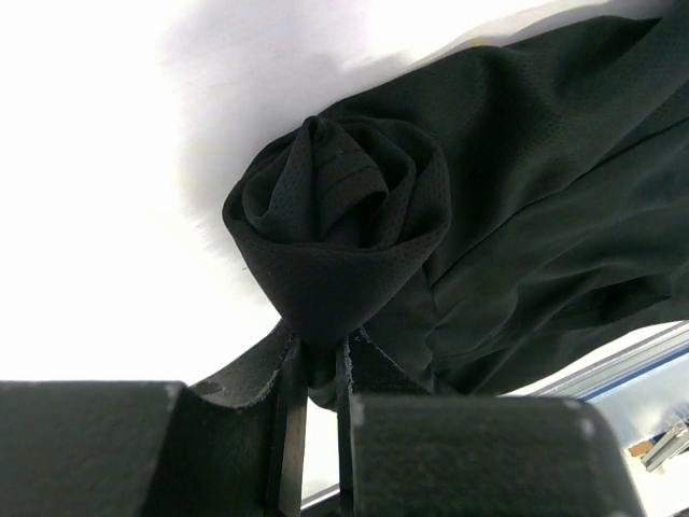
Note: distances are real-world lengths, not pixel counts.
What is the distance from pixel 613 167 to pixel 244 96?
0.416 ft

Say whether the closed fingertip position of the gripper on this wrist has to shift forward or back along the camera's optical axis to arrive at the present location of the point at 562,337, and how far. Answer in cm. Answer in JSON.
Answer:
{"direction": "forward", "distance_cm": 9.4}

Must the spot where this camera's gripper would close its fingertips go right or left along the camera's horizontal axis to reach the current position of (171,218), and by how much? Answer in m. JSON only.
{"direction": "left", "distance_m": 0.044}

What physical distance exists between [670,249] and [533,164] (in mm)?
124

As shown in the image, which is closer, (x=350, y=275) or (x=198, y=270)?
(x=350, y=275)

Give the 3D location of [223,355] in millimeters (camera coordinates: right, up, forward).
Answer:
(-51, -40, 179)

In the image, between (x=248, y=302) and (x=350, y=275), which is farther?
(x=248, y=302)

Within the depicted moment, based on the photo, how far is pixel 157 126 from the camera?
102mm

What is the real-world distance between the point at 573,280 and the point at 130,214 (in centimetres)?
19.7

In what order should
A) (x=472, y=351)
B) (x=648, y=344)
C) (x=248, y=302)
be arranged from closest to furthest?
(x=248, y=302)
(x=472, y=351)
(x=648, y=344)

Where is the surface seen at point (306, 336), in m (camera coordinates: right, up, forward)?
(-0.009, -0.019, 0.106)

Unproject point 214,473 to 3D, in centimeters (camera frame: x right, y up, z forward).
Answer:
(-1.2, -2.0, 3.9)

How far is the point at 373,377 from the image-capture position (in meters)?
0.082

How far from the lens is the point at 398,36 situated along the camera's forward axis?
0.104 m

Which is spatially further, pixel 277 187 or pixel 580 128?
pixel 580 128

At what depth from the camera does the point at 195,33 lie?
9.1cm

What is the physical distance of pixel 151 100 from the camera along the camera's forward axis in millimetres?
98

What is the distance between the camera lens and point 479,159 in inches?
5.08

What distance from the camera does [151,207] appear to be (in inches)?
4.63

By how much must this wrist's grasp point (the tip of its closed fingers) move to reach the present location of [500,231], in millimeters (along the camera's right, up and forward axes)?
(63, 29, 2)

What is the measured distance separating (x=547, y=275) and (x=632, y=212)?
41 mm

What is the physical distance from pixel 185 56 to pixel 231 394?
7.4cm

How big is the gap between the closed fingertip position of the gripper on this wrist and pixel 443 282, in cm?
4.9

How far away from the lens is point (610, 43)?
118 millimetres

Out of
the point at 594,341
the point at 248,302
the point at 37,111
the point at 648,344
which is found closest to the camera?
the point at 37,111

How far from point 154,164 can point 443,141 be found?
0.263ft

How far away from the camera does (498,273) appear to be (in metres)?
0.168
